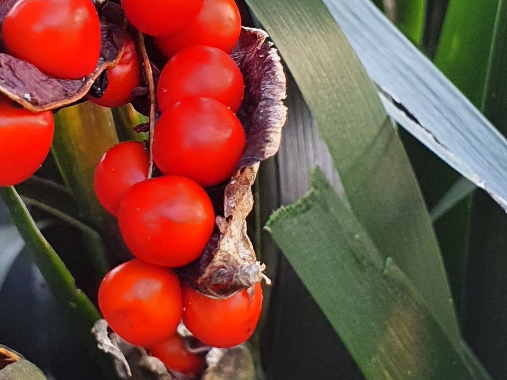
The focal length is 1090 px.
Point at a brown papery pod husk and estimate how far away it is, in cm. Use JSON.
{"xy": [4, 67], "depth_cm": 7.9}
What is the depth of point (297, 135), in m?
0.128
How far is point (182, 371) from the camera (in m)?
0.105
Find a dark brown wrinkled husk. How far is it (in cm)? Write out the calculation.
Position in the image: (259, 145)
Edges: (220, 294), (265, 34)
Size in pixels = sqrt((265 - 220)^2 + (294 - 34)^2) = 264 px
Actual size ≈ 2.1 cm
Distance = focal length * actual size / size in pixels = 1090 * 2.1 / 264 = 8.7 cm
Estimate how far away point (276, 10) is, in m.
0.114
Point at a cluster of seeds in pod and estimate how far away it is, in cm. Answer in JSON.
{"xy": [201, 88], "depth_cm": 8.6}
